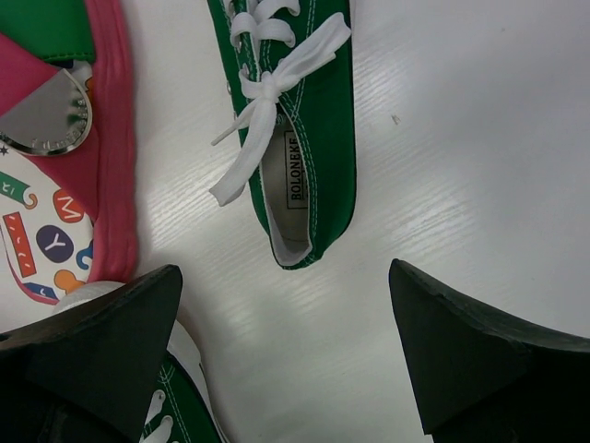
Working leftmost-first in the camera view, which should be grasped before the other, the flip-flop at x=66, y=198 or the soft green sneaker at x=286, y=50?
the flip-flop
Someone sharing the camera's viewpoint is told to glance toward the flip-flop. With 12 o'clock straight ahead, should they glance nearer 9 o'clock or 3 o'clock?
9 o'clock
